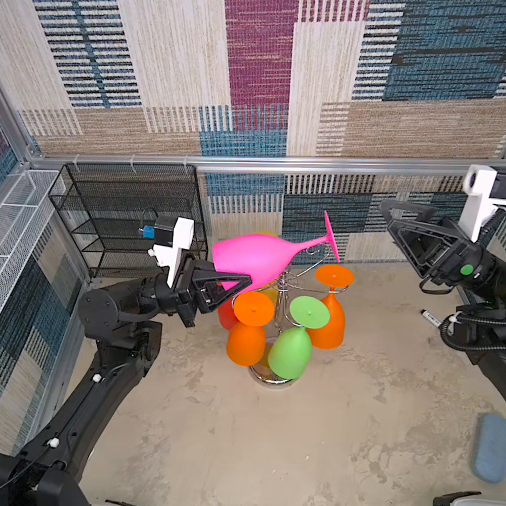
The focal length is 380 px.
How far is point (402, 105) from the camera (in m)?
0.884
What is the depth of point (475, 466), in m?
0.823
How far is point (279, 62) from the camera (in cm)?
80.7
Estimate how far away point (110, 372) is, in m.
0.520
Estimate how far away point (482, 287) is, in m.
0.509
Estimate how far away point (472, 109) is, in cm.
89.7
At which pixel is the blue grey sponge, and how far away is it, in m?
(489, 462), 0.833 m
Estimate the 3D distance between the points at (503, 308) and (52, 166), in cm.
99.7
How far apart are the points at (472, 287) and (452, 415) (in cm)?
52.5
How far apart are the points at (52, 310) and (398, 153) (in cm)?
102.5
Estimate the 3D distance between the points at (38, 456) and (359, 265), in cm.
106.8
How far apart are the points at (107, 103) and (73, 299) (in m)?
0.608
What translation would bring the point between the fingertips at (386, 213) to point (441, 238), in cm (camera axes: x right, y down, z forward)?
5.0, 4.0, -4.4
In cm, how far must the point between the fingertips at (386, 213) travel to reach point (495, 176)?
12.5
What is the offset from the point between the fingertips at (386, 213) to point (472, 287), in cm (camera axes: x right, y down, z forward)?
12.2, 9.6, 1.8
